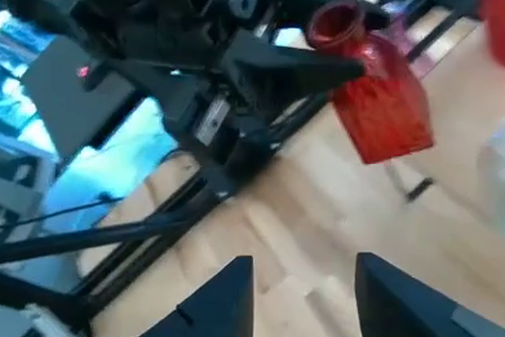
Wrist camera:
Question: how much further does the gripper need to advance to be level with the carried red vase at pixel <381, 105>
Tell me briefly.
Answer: 16.7 cm from the fingertips.

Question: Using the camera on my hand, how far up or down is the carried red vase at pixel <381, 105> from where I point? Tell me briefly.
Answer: A correction of 2.0 cm up.

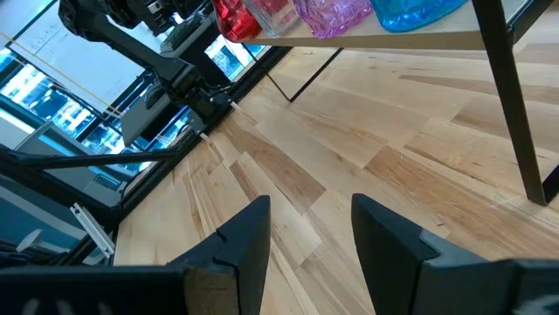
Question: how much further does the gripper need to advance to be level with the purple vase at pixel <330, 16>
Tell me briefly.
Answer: 14.9 cm from the fingertips.

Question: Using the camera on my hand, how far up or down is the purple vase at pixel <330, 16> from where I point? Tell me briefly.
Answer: A correction of 8.1 cm up.

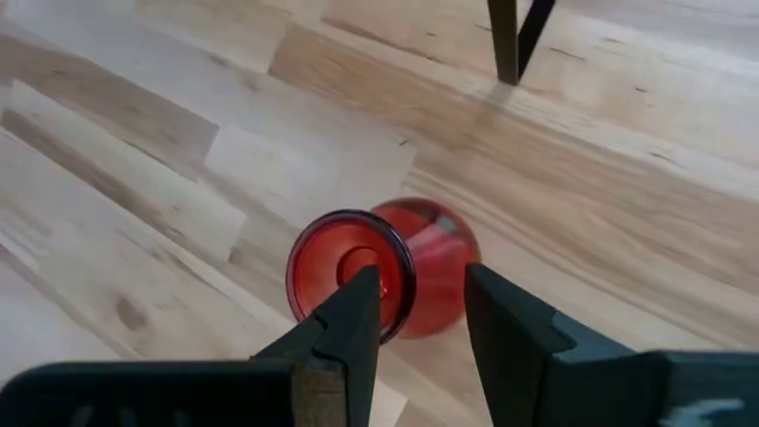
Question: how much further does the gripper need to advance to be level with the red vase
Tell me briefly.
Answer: 1.2 cm from the fingertips.

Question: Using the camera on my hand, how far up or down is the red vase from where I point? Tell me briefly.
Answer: A correction of 0.9 cm up.

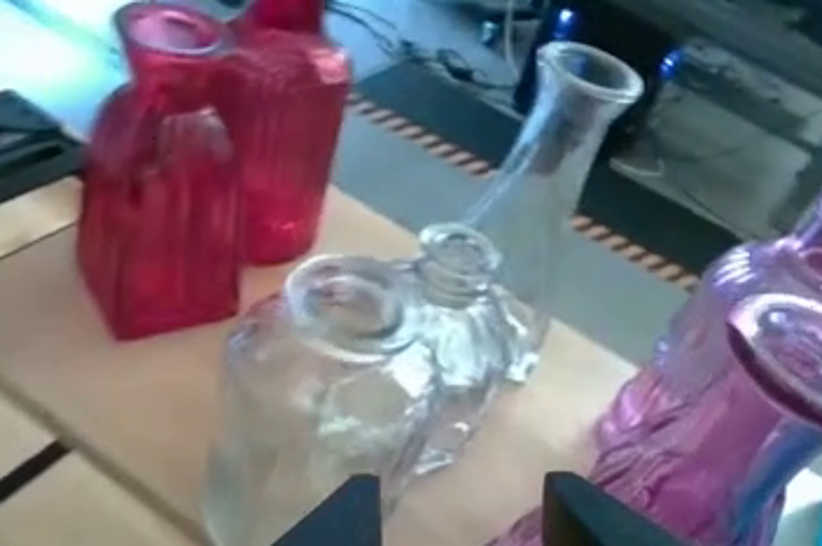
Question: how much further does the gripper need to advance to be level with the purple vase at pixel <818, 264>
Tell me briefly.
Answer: 13.9 cm from the fingertips.

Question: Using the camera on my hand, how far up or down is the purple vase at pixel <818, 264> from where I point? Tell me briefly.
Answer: A correction of 0.5 cm up.

